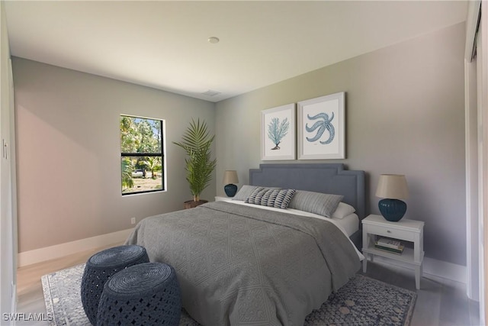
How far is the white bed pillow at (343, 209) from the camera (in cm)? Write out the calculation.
Endpoints: (334, 211), (355, 211)
Physical size ≈ 24.9 cm
Size in pixels = 355 - 334 = 21 px
Focal length ≈ 230 px
Distance = focal length × physical size / size in pixels = 230 × 24.9 / 21 = 272.7 cm
